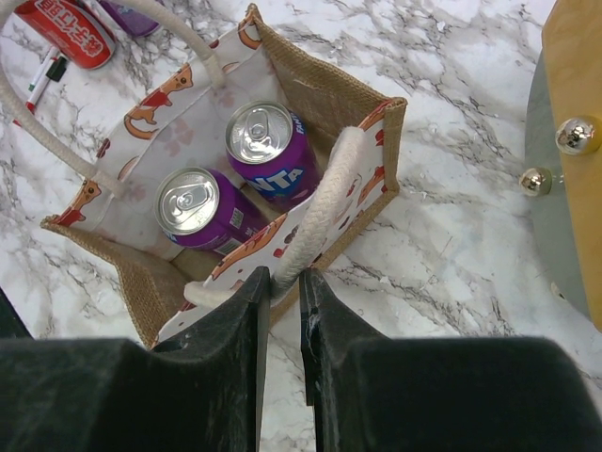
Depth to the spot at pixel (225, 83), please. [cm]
28.7 centimeters.

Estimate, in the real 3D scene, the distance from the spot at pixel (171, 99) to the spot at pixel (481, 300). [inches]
11.9 inches.

